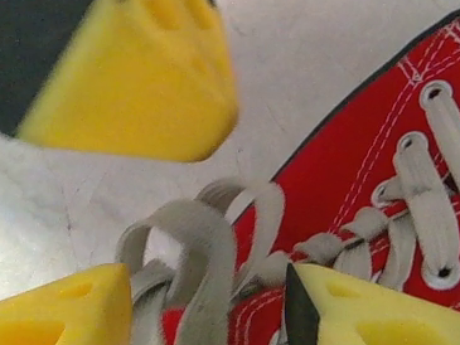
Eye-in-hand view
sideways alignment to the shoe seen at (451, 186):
Right by 6.4 centimetres.
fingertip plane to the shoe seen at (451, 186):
3.9 centimetres.
